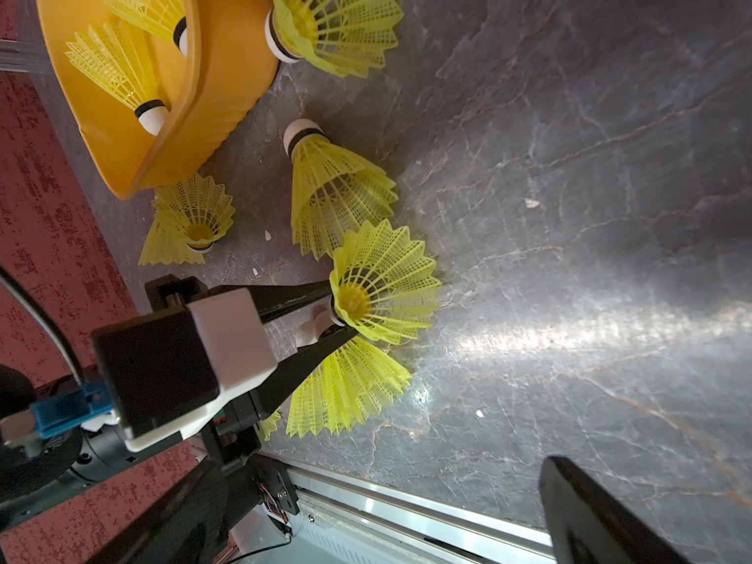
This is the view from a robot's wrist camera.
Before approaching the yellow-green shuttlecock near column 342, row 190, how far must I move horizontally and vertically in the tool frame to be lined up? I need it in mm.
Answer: Left by 24 mm / up by 49 mm.
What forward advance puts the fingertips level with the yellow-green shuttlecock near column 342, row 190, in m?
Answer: 0.139 m.
